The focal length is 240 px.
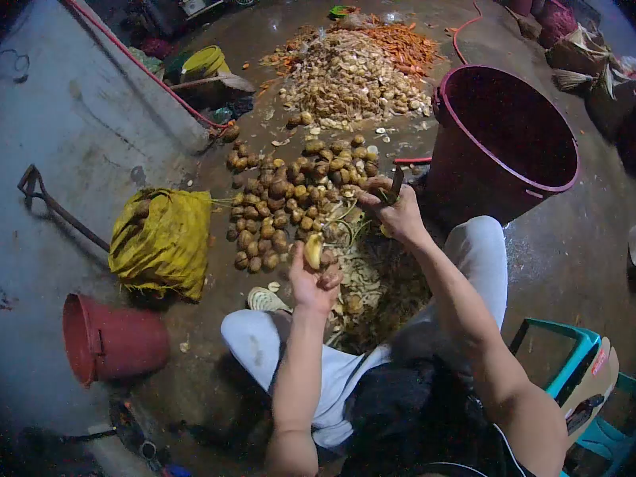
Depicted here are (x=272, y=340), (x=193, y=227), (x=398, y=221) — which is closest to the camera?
(x=398, y=221)

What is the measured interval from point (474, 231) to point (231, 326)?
51.7cm

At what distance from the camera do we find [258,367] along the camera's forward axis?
42.5cm

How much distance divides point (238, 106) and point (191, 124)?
1.159 ft

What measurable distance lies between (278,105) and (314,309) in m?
1.298

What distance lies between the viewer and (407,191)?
0.361 m

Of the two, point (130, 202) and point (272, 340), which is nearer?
point (272, 340)

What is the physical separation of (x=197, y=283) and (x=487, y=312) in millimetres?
1063

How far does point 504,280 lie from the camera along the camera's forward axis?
373mm

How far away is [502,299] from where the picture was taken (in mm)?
372

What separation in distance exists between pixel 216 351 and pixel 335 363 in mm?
774

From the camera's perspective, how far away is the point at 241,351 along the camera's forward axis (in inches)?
17.10

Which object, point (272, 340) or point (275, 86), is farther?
point (275, 86)

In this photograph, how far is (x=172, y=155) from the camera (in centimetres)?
115.0

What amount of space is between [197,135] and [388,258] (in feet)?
4.075

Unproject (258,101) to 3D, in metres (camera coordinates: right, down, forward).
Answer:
(-0.382, -0.871, 1.344)

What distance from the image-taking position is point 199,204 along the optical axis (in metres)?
1.015

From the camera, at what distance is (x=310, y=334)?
0.401 meters

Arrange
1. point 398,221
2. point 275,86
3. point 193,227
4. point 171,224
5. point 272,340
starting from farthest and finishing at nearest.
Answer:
point 275,86
point 193,227
point 171,224
point 272,340
point 398,221

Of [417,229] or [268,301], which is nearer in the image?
[417,229]

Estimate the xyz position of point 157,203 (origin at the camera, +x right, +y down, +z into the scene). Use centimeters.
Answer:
(-64.6, -13.9, 81.7)

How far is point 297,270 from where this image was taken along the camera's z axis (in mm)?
406

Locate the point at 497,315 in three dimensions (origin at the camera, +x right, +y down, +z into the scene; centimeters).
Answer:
(35.6, 15.4, 36.8)
